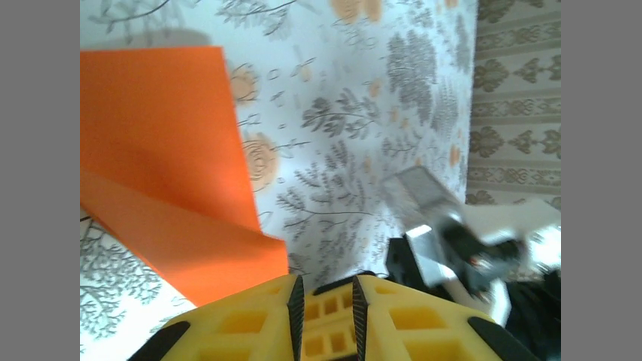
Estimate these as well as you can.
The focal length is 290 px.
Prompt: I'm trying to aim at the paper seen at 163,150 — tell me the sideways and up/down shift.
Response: left by 6.3 cm, then up by 3.4 cm

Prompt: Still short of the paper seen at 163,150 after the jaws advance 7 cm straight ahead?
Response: no

